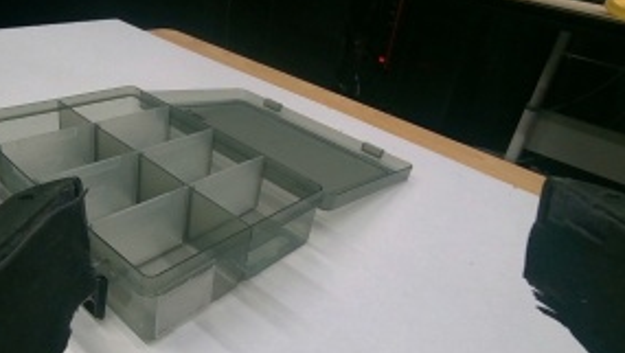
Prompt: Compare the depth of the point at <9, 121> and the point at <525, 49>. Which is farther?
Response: the point at <525, 49>

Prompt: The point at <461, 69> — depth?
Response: about 175.7 centimetres

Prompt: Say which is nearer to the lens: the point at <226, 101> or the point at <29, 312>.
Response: the point at <29, 312>

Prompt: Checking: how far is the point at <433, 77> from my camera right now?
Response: about 185.1 centimetres

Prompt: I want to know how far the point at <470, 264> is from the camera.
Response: about 32.4 centimetres

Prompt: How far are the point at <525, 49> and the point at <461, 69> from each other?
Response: about 32.1 centimetres

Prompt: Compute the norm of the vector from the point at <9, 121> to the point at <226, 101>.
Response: about 21.9 centimetres

